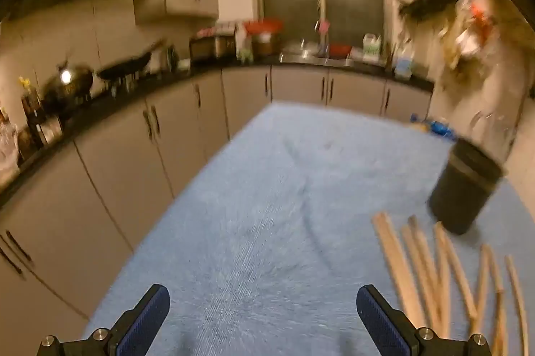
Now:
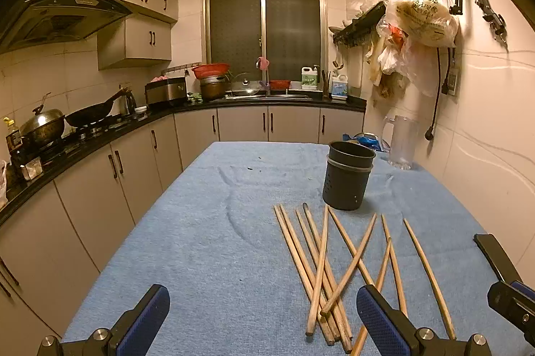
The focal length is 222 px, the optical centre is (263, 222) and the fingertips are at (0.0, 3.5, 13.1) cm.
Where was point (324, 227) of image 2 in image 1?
[444, 264]
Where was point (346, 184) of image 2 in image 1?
[465, 200]
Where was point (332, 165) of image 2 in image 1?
[452, 171]
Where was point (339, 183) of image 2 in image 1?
[457, 196]
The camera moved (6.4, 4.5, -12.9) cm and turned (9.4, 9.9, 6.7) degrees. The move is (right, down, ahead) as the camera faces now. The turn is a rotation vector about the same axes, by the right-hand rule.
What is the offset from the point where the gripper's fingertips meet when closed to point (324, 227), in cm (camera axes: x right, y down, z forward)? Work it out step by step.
Match in image 1: (444, 264)
Lens distortion: too large to triangulate
Depth by eye ≈ 31.0 cm
Right of the camera ≈ 8.7 cm
Down from the camera ≈ 0.7 cm
From the fingertips = (right, down, depth) − fingertips = (8.7, 0.7, 31.0) − (0.0, 3.5, 13.1) = (8.7, -2.8, 17.9) cm
If I closed now, would that point be between the fingertips? no
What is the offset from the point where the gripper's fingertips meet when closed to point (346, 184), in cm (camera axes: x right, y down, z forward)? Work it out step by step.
Match in image 1: (465, 200)
Lens distortion: too large to triangulate
Depth by eye ≈ 33.4 cm
Right of the camera ≈ 13.2 cm
Down from the camera ≈ -6.1 cm
From the fingertips = (right, down, depth) − fingertips = (13.2, -6.1, 33.4) − (0.0, 3.5, 13.1) = (13.2, -9.6, 20.3) cm
If I closed now, would that point be between the fingertips? no
